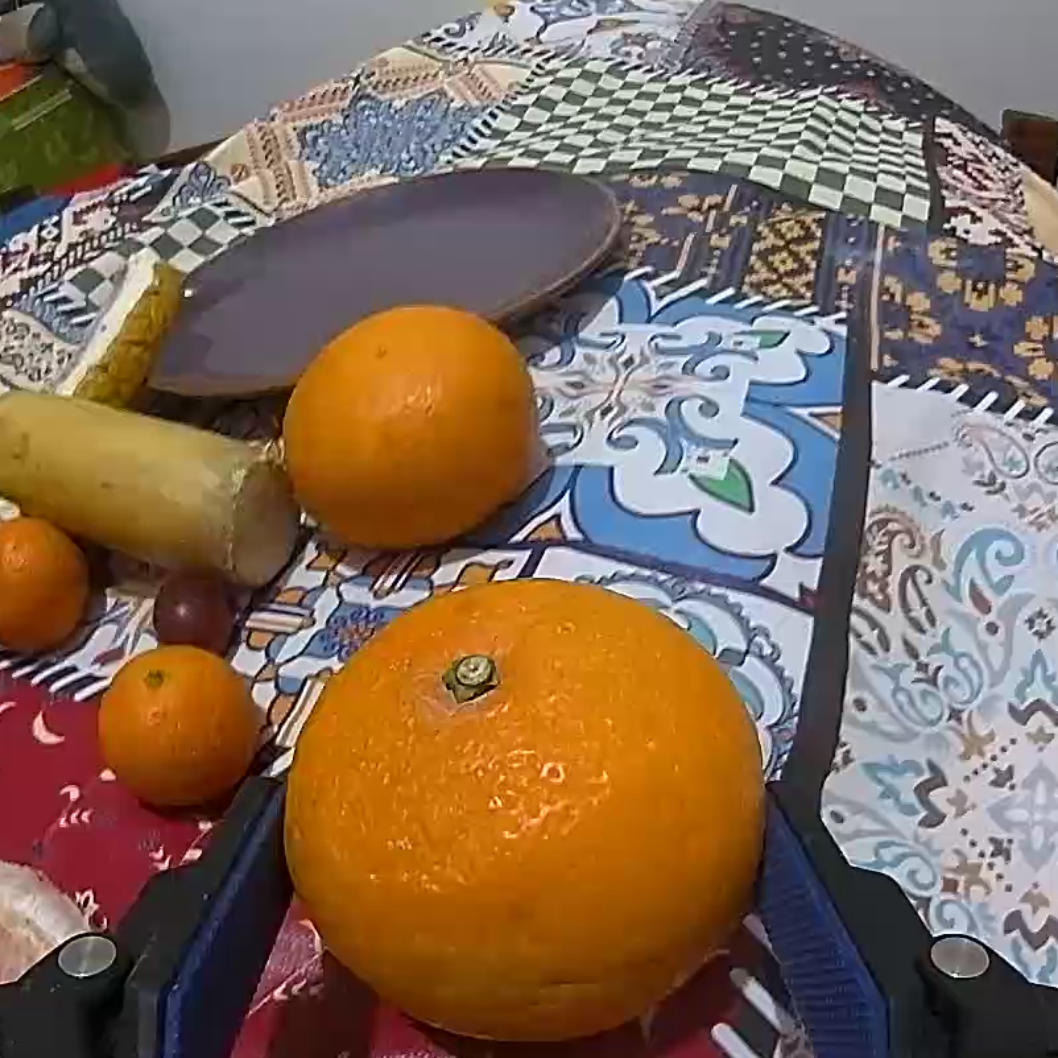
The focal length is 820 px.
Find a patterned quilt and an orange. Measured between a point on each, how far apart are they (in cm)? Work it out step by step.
Patterned quilt: pixel (866, 413), depth ≈ 21.5 cm
Orange: pixel (521, 818), depth ≈ 8.4 cm
Offset across the image ≈ 12.5 cm
Depth offset = 21.5 - 8.4 = 13.1 cm
Distance = sqrt(offset across the image^2 + depth offset^2) = sqrt(12.5^2 + 13.1^2) = 18.1 cm
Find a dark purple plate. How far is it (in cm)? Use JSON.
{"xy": [491, 240], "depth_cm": 30.9}
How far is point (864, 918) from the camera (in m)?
0.08
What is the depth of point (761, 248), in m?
0.28
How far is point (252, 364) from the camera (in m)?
0.27
